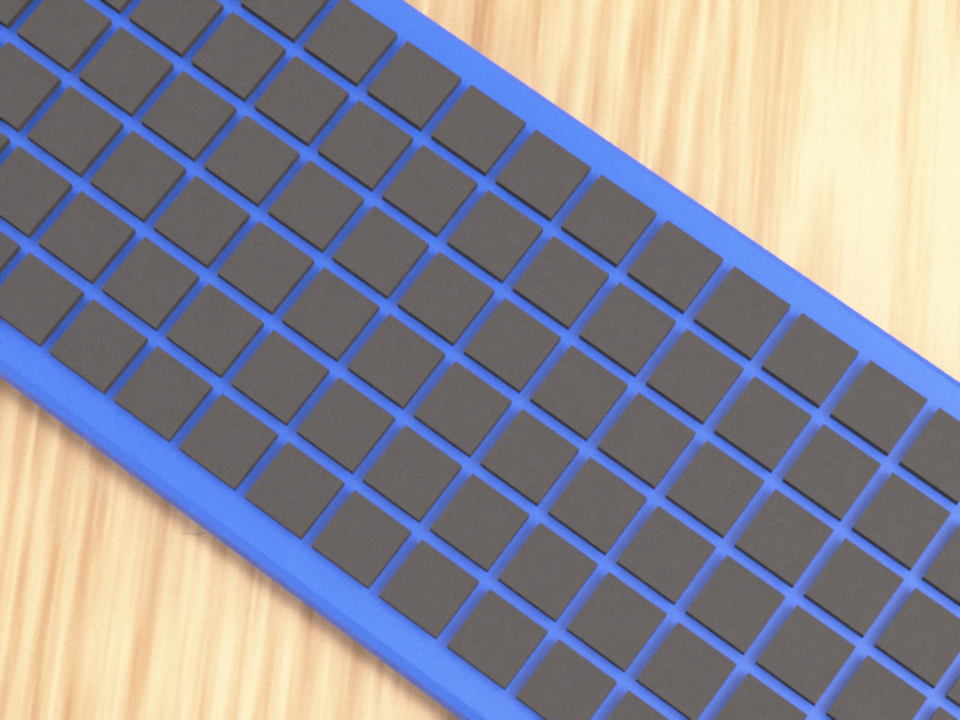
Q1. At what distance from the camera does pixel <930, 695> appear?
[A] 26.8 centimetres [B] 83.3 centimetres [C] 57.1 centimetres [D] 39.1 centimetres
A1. [C]

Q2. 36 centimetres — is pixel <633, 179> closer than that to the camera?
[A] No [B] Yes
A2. [A]

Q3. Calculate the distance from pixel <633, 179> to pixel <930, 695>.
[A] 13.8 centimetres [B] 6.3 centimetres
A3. [A]

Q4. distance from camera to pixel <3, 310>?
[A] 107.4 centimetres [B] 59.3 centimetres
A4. [B]

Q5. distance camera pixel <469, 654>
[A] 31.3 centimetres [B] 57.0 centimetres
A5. [B]

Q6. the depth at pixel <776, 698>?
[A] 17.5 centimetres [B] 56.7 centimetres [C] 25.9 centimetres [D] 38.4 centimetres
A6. [B]

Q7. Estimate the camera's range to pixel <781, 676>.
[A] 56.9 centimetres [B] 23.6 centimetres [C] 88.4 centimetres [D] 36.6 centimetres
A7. [A]

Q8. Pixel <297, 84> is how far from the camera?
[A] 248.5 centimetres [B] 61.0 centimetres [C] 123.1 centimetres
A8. [B]

